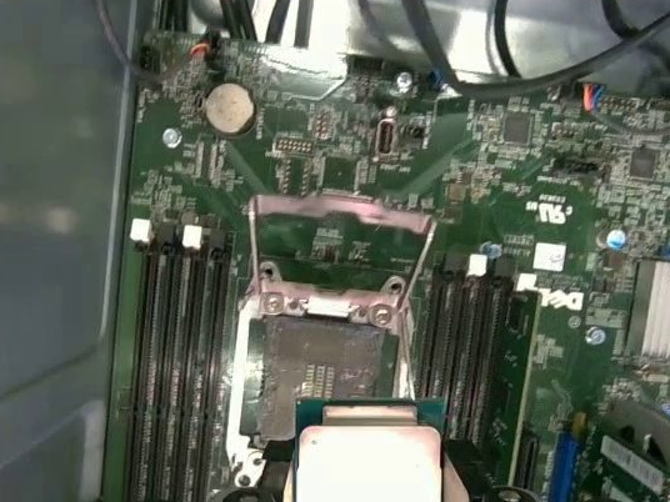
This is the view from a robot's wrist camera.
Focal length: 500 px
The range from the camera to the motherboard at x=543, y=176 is 219 mm.
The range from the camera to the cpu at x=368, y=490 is 140 mm.
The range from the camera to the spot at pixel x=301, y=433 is 141 mm.
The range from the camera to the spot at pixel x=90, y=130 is 184 mm.
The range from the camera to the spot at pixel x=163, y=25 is 225 mm.
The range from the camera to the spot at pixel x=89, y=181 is 187 mm.
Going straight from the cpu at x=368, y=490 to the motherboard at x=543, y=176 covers 154 mm.
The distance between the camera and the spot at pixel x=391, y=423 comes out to 143 mm.
